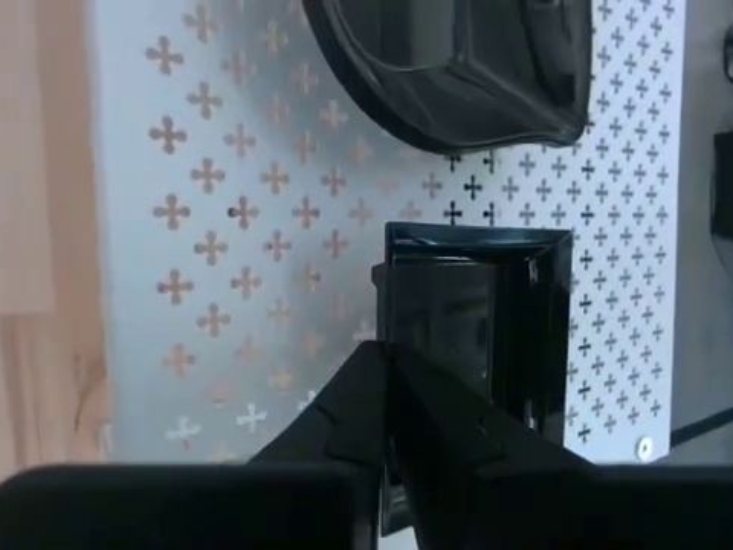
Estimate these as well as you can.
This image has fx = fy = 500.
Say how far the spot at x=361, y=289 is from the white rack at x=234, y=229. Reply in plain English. I get 37 mm.
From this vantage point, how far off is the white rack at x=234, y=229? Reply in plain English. Looks like 111 mm.
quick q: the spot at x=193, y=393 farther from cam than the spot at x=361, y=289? no
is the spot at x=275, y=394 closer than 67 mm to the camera no
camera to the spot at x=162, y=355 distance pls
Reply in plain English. Somewhere near 103 mm.
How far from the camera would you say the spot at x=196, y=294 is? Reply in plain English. It's about 106 mm away.
